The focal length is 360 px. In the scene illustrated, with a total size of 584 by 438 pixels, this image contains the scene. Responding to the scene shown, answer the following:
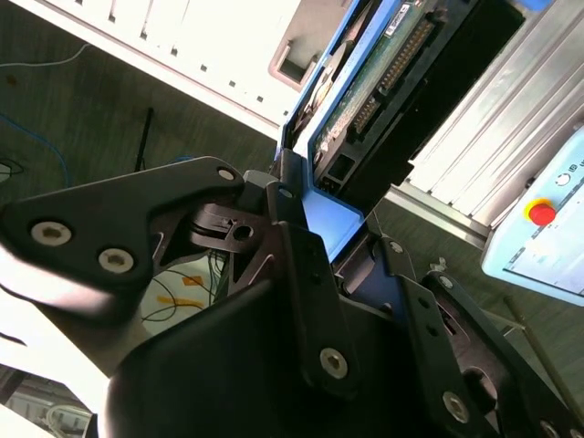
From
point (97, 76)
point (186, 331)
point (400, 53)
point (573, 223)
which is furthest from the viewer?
point (97, 76)

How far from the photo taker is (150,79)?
1.271 meters

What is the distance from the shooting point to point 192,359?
0.199 ft

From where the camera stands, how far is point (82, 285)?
0.063 m

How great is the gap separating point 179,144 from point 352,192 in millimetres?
1366

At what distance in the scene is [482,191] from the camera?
526 mm

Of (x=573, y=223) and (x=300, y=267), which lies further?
(x=573, y=223)

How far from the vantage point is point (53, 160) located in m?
1.468

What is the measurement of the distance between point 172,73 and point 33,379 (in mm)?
884

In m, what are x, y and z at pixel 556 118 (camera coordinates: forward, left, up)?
(0.465, -0.345, 0.129)

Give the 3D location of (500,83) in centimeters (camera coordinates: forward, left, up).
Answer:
(44.6, -26.1, 16.6)

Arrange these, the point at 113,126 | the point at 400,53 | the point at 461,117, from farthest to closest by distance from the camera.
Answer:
the point at 113,126, the point at 461,117, the point at 400,53

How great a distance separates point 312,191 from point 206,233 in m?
0.043

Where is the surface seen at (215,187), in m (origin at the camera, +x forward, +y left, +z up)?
(0.102, 0.021, 0.008)

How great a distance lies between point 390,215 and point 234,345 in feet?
4.913

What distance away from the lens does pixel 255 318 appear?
74mm

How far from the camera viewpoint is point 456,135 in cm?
48.4

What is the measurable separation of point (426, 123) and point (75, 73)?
1.495 metres

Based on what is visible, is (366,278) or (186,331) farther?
(366,278)

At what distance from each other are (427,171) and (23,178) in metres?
1.683

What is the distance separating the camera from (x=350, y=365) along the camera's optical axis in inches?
2.72

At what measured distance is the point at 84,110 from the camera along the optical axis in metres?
1.347

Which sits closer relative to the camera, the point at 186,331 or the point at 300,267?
the point at 186,331
